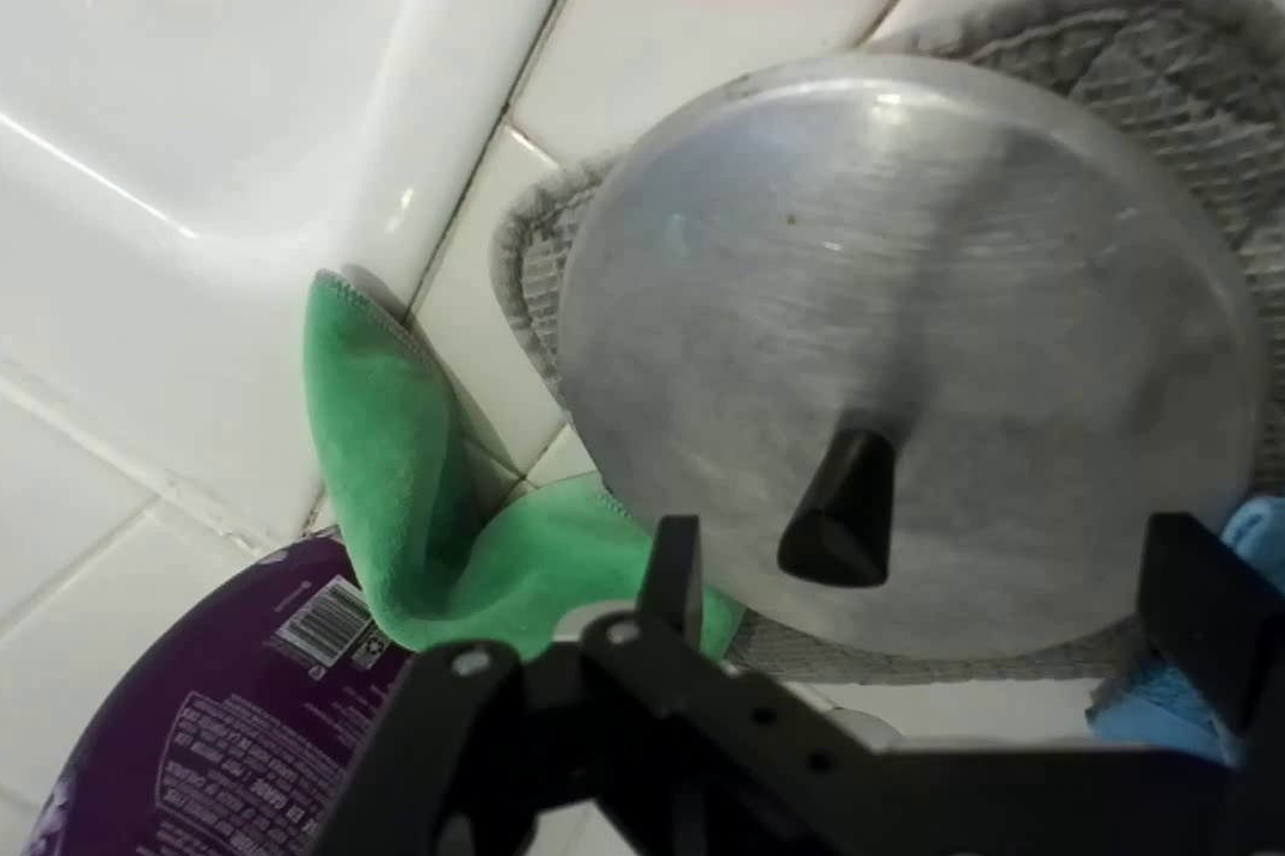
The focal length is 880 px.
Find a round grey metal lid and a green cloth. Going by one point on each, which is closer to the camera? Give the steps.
Round grey metal lid: pixel (893, 258), depth ≈ 16.3 cm
Green cloth: pixel (467, 578), depth ≈ 26.4 cm
Comparison: 16.3 < 26.4
Answer: round grey metal lid
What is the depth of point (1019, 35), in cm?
15.5
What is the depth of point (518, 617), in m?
0.249
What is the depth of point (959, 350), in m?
0.172
